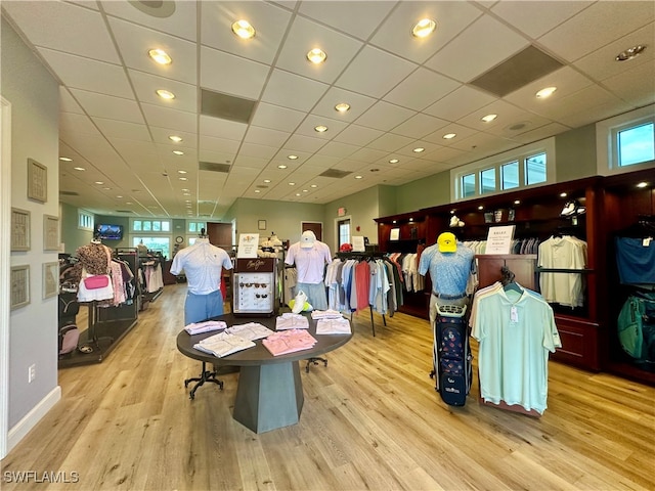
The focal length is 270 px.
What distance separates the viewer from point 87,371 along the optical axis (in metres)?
3.09

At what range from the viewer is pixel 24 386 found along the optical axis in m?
2.03

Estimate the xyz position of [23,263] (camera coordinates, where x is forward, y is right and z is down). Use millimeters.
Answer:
(2021, -2314, 136)

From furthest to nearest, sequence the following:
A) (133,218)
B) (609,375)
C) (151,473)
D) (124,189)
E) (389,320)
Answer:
(133,218), (124,189), (389,320), (609,375), (151,473)

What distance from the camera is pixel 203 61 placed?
7.66ft

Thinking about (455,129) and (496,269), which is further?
(455,129)

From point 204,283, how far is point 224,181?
4.61 meters

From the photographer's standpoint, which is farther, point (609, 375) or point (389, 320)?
point (389, 320)

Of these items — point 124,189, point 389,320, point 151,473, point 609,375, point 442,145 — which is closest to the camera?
point 151,473

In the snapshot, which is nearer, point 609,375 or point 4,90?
point 4,90

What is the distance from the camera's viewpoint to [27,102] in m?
2.11

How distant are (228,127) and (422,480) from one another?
13.6ft

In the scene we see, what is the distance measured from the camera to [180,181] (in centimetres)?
654

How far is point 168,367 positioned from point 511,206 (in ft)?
18.0

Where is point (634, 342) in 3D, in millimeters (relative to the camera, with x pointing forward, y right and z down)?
(2842, 3275, 1033)

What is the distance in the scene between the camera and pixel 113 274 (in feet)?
13.0

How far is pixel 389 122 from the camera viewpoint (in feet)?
11.5

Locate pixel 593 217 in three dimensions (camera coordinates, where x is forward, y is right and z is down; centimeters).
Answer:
(304, 303, -32)

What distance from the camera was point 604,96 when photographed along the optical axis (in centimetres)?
292

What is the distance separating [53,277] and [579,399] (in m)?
4.99

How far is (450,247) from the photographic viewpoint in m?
2.63

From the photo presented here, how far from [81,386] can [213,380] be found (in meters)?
1.39

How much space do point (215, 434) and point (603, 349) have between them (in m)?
4.08
